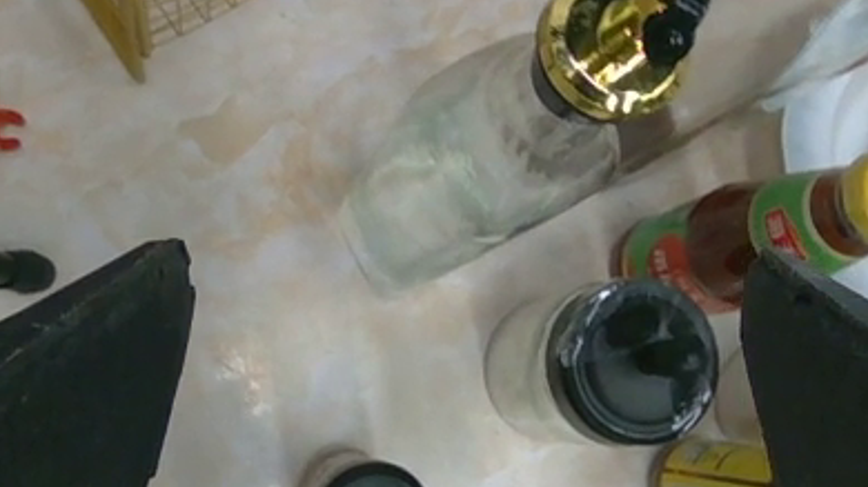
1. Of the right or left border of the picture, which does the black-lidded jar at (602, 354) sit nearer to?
Right
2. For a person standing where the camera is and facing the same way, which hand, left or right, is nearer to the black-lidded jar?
Right
